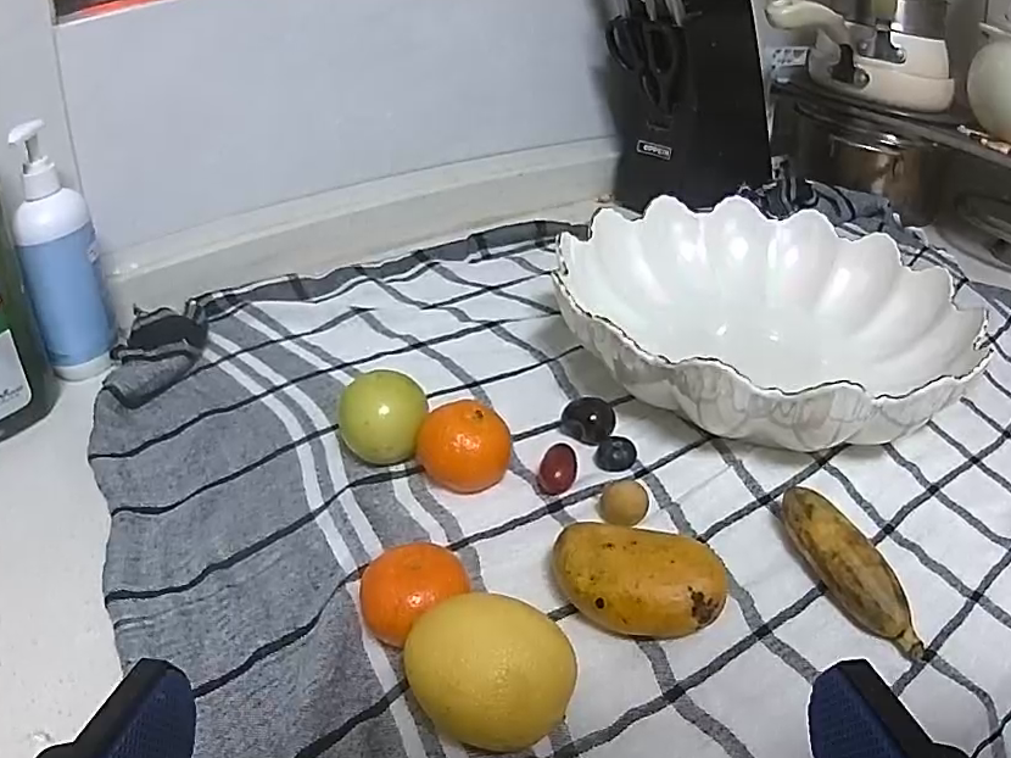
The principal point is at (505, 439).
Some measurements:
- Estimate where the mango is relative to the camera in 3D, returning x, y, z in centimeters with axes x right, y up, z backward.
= (5.4, -5.0, -29.0)
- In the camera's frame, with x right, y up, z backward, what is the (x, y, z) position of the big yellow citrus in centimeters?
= (-0.3, -7.2, -24.0)
